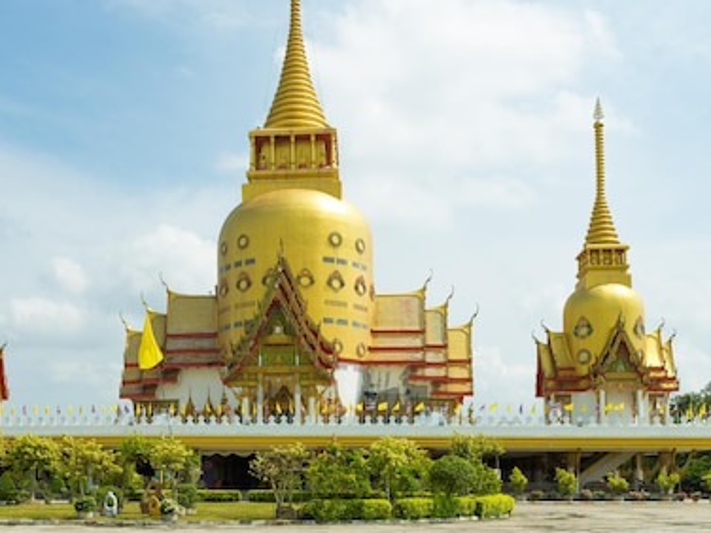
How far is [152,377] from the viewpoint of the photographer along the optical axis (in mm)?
59860

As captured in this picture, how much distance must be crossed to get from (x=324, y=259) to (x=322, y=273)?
69cm

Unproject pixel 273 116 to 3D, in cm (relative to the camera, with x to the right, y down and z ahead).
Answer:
(-451, -824, 6388)

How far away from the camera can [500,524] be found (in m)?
31.1

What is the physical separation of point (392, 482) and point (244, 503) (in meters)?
9.57

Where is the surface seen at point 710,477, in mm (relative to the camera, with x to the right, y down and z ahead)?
(16219, 9638, 54536)

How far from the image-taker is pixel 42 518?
107 feet

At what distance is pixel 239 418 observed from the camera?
5108cm

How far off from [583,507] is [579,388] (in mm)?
18780

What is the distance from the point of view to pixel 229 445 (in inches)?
1926

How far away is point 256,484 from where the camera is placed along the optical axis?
51.8 meters

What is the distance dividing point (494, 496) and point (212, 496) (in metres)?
13.2

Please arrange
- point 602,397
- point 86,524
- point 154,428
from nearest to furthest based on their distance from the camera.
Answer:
point 86,524 < point 154,428 < point 602,397

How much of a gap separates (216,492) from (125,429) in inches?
261

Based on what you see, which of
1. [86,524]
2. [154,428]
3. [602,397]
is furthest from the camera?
[602,397]

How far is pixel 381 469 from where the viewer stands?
109ft

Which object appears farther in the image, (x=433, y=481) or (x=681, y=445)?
(x=681, y=445)

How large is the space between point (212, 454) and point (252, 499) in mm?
6982

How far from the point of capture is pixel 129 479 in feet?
118

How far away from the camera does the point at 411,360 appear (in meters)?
58.7

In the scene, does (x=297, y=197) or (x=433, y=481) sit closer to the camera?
(x=433, y=481)

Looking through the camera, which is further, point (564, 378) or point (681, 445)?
point (564, 378)

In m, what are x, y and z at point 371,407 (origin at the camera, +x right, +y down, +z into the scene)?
(0.78, 6.90, 57.75)
